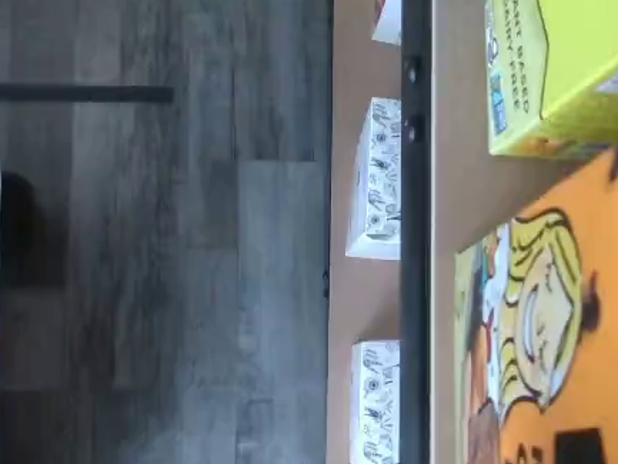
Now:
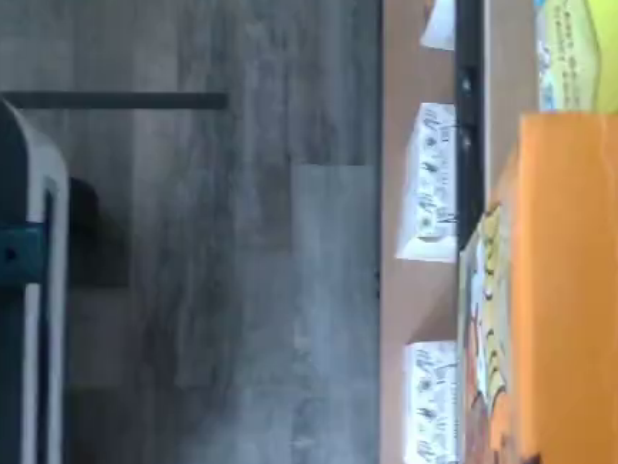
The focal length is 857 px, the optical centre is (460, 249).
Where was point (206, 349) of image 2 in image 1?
[146, 349]
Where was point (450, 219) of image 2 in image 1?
[398, 216]
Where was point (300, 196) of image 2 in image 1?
[246, 193]
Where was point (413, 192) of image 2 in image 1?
[363, 188]
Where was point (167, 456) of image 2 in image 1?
[105, 460]
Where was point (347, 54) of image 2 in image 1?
[296, 49]
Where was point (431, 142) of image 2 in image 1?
[381, 137]
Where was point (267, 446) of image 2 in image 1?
[210, 449]
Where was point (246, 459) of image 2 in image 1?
[187, 462]
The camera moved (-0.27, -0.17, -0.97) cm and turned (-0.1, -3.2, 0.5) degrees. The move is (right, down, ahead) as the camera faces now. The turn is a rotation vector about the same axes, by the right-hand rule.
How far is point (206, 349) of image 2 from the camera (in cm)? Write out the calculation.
In image 1: (146, 349)
Lens distortion: small
Corrected for the turn = (146, 349) rotated by (0.1, 3.2, -0.5) degrees = (200, 348)
Disparity in x = 200 - 206 = -6 px, too small to triangulate
Depth by eye: about 95.1 cm
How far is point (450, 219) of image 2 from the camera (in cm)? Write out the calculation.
In image 1: (398, 216)
Lens distortion: small
Corrected for the turn = (398, 216) rotated by (0.1, 3.2, -0.5) degrees = (446, 215)
Disparity in x = 446 - 450 = -4 px, too small to triangulate
Depth by eye: about 74.3 cm
